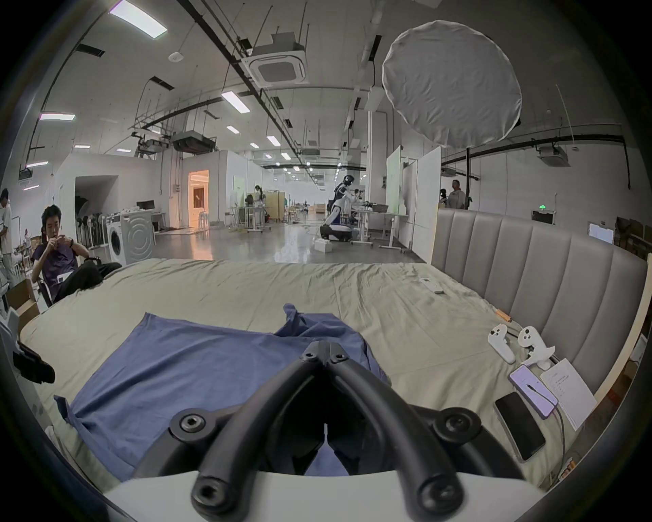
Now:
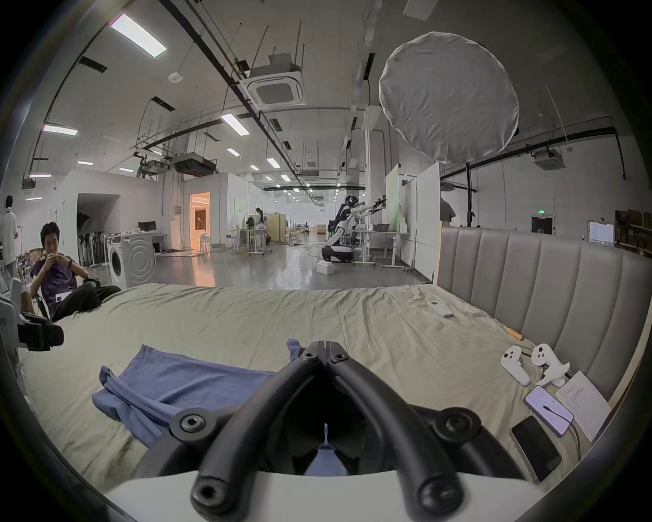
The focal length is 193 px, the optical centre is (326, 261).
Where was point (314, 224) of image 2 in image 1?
[313, 203]
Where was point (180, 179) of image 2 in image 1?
[179, 158]
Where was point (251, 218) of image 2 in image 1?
[250, 196]
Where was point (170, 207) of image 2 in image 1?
[168, 185]
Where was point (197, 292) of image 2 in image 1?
[197, 264]
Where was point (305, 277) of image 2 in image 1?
[303, 254]
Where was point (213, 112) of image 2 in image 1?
[213, 90]
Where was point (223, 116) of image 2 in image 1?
[224, 94]
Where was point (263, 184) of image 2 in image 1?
[262, 161]
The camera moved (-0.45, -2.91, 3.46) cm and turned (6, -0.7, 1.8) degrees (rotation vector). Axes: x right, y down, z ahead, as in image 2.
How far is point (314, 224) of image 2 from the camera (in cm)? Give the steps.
In image 1: (313, 203)
Lens distortion: small
Without the rotation = (313, 203) rotated by (-6, 0.7, -1.8) degrees = (314, 225)
Shift in y = 225 − 224 = 1 px, too small to triangulate
Depth ≈ 738.5 cm
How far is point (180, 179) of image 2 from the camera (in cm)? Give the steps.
In image 1: (179, 158)
Lens distortion: too large to triangulate
Depth ≈ 579.1 cm
